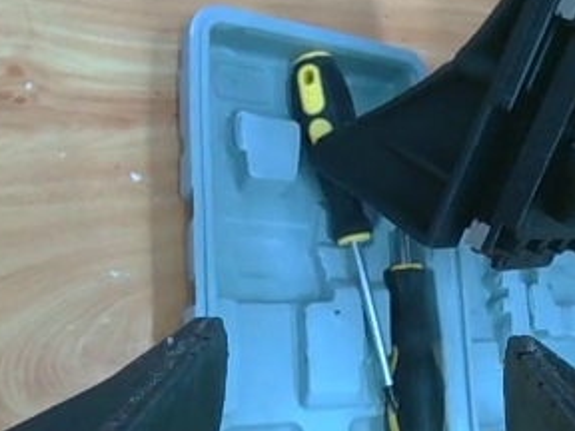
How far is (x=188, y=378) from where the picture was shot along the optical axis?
0.121 metres

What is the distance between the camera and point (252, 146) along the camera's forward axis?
323 millimetres

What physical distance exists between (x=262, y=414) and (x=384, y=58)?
16.9 centimetres

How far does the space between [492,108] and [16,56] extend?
0.586 ft

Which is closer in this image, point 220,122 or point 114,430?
point 114,430

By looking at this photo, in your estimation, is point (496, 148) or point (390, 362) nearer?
point (496, 148)

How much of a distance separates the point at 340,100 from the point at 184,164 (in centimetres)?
7.4

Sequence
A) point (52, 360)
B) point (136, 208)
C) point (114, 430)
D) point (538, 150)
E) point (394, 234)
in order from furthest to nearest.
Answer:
point (394, 234) → point (136, 208) → point (52, 360) → point (538, 150) → point (114, 430)

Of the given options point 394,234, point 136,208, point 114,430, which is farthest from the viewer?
point 394,234

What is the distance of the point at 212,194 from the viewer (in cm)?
32.1

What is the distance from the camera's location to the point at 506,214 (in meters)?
0.251

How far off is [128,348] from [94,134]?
0.084 m

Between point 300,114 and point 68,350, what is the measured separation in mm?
135

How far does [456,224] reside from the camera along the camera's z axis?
267mm

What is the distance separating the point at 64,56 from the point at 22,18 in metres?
0.020

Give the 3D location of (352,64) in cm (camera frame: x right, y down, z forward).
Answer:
(3.0, -6.9, 36.0)

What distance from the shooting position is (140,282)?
0.309 m

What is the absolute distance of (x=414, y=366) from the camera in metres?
0.327

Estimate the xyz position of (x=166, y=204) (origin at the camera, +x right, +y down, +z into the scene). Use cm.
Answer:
(-4.8, -0.4, 32.1)

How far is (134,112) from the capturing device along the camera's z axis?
0.323 m

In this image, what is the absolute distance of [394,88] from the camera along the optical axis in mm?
372

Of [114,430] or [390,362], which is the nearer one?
[114,430]

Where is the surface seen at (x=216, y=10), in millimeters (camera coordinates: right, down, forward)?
(-28, -83, 324)
